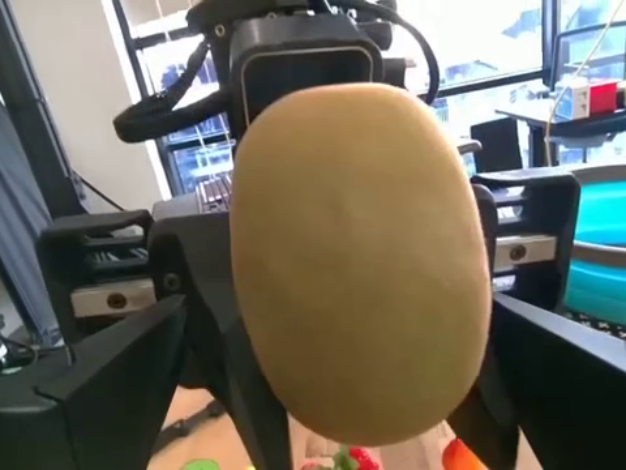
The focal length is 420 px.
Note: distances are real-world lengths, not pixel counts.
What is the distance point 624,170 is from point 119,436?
0.47 metres

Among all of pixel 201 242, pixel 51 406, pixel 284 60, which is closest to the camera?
pixel 51 406

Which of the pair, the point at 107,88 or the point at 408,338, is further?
the point at 107,88

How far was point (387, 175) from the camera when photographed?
6.8 centimetres

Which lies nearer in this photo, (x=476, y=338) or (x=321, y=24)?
(x=476, y=338)

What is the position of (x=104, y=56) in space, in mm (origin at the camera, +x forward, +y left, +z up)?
(3011, 1523, 1302)

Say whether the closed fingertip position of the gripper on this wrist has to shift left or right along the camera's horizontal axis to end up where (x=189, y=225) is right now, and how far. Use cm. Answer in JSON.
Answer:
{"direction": "left", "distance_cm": 4.4}

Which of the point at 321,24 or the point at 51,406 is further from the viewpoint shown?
the point at 321,24

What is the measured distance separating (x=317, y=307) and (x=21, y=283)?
290.5 centimetres

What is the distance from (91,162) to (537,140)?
3.10 m

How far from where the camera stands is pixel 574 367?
0.08 meters

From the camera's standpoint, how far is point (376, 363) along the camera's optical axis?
70 mm

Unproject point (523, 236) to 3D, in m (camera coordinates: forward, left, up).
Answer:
(0.158, -0.078, -0.001)

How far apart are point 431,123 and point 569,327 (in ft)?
0.16

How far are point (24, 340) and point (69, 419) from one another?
123.45 inches

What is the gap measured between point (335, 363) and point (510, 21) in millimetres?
3726

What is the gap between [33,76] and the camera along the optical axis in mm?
474

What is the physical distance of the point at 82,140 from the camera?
320.5cm

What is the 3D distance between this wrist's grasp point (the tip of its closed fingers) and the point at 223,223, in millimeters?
42

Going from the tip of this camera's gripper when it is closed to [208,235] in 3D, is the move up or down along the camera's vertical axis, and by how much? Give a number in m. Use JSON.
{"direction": "up", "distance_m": 0.018}

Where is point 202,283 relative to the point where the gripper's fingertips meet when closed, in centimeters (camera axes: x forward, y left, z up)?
(0.5, 3.7, 0.5)

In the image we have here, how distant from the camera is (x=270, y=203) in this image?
0.230ft

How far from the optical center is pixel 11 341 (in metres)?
0.68

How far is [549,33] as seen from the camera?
3068 millimetres

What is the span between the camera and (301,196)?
6.9 centimetres

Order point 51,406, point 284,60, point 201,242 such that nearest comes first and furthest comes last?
point 51,406, point 201,242, point 284,60

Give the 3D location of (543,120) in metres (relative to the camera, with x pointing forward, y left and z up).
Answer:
(2.092, -1.130, 0.561)
